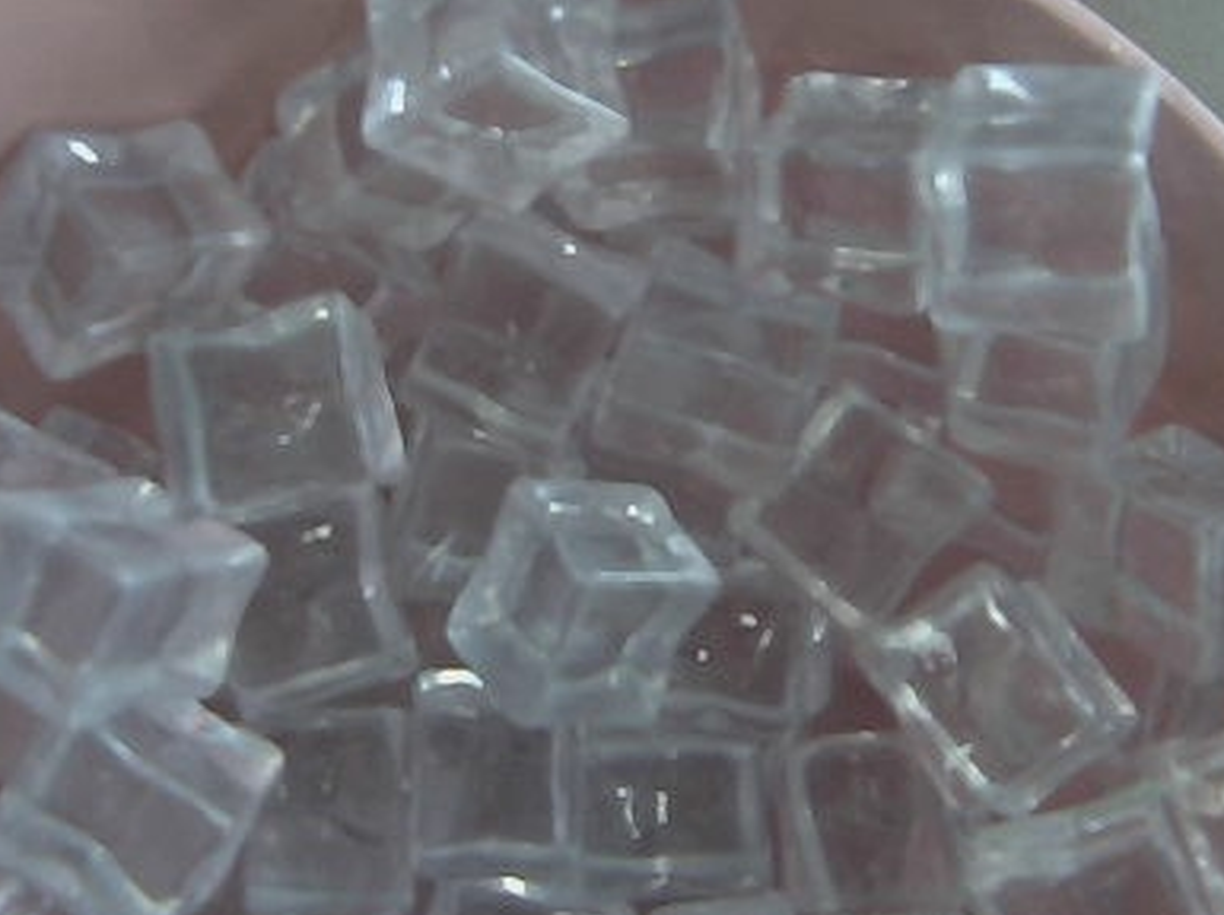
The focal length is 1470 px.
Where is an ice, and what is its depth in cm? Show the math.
Position in the image: (116, 230)
Endpoints: (4, 303), (216, 157)
Span in pixels = sqrt((216 - 4)**2 + (303 - 157)**2) = 257 px
Real span ~ 2.9 cm
Depth = focal length * real span / span in pixels = 1470 * 2.9 / 257 = 16.6 cm
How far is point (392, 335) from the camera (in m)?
0.18
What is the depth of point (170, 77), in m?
0.17
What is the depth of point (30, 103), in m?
0.16
